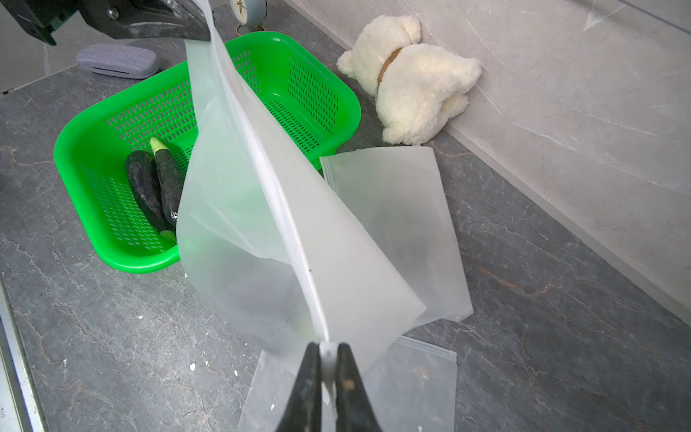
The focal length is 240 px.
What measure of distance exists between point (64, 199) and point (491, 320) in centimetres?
67.1

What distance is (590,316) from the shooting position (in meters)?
0.345

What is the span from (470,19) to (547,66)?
0.129 m

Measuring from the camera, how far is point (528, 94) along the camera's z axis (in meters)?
0.363

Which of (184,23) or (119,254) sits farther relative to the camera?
(119,254)

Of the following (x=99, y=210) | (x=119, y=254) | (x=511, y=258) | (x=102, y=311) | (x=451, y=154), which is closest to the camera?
(x=119, y=254)

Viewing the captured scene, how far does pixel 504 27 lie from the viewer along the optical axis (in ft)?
1.124

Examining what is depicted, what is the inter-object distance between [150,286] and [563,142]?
0.634 m

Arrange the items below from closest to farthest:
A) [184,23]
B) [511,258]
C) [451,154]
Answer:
[184,23] → [511,258] → [451,154]

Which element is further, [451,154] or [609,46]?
[451,154]

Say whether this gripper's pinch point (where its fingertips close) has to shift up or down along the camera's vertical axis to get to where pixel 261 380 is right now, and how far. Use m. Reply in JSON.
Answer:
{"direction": "down", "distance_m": 0.139}

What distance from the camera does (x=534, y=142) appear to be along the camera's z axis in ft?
1.284

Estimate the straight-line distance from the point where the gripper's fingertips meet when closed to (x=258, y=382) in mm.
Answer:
265

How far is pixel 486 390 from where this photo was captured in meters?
0.305

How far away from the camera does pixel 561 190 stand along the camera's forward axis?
0.400 metres

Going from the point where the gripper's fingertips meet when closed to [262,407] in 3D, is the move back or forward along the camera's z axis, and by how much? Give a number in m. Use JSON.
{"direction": "forward", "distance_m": 0.195}

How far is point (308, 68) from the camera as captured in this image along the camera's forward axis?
0.398 metres

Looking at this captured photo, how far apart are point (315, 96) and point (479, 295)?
391 mm

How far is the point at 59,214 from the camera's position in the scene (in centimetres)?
37.6

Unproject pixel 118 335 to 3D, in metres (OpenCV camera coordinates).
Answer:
(-0.278, 0.145, 0.314)

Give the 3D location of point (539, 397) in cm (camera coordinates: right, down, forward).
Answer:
(26.1, 21.3, 30.5)

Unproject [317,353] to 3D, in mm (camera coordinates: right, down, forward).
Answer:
(-5, 46, 87)

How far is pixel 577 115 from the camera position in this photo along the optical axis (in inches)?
13.17

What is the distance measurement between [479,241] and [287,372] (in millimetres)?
333

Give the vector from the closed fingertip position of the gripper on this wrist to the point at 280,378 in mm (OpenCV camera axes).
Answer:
(-66, 138, 207)

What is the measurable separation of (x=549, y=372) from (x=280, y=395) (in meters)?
0.348

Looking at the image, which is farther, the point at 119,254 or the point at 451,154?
the point at 451,154
